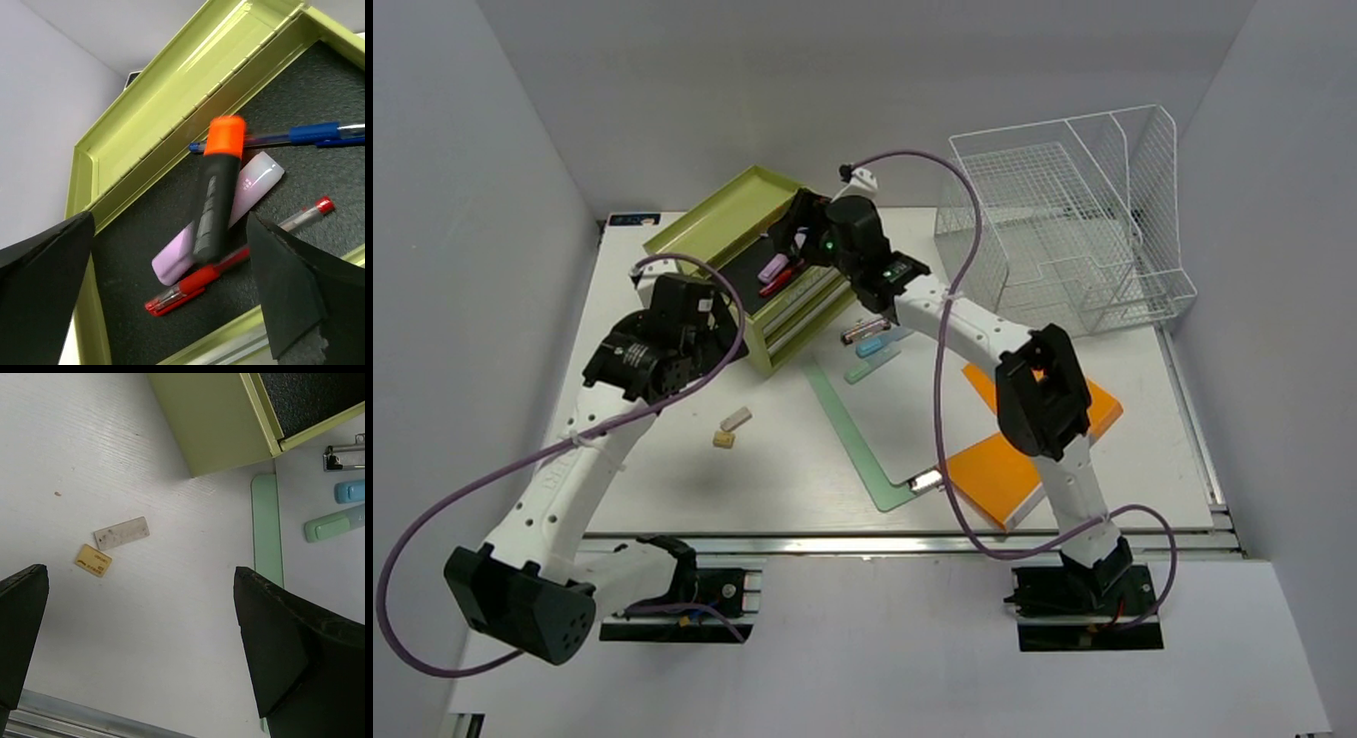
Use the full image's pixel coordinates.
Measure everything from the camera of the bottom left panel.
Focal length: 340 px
| gripper advance to level with the green highlighter at pixel (x=350, y=519) | 171mm. |
| gripper advance to level with the binder clip at pixel (x=363, y=455) | 231mm. |
| the binder clip at pixel (x=363, y=455) left-right relation to gripper | Right. |
